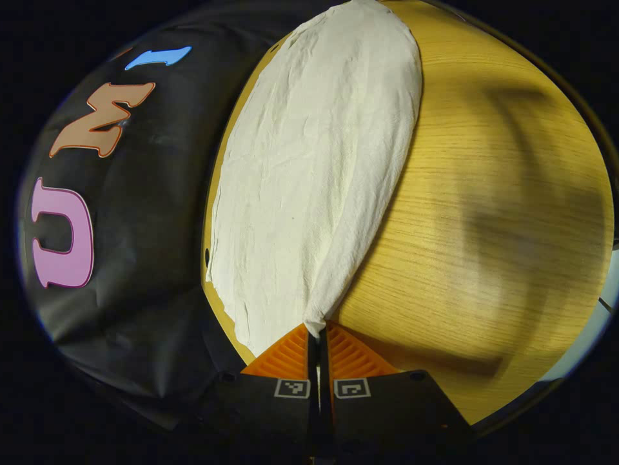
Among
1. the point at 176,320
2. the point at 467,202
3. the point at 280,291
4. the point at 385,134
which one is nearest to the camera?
the point at 467,202

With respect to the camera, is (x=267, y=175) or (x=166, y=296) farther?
(x=166, y=296)

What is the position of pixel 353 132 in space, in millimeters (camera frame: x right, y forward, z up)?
(28, 122, 77)

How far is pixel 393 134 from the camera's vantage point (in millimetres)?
95

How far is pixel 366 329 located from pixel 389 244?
63mm

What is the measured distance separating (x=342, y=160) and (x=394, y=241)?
70mm

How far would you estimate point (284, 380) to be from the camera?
6.3 cm

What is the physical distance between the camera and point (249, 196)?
0.832 ft

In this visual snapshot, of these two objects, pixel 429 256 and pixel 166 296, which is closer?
pixel 429 256

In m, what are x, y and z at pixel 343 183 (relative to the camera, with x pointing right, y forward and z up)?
(0.022, 0.130, 0.037)

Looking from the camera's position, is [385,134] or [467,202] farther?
[385,134]

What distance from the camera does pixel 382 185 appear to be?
0.339 ft

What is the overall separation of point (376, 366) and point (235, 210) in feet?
0.923

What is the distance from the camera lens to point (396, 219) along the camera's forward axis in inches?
4.09

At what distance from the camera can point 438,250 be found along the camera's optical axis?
0.277 ft

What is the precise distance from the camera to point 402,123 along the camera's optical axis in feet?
0.299

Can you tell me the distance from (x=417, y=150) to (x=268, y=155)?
0.173 metres

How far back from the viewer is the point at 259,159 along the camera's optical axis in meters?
0.240

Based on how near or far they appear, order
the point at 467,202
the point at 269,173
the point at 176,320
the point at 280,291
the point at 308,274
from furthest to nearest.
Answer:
the point at 176,320
the point at 269,173
the point at 280,291
the point at 308,274
the point at 467,202

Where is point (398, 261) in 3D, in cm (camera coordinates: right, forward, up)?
(4.7, 10.2, -1.8)

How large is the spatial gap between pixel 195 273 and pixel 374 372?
0.655 m

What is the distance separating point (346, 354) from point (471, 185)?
4.44 inches

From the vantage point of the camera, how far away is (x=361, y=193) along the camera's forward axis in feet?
0.363
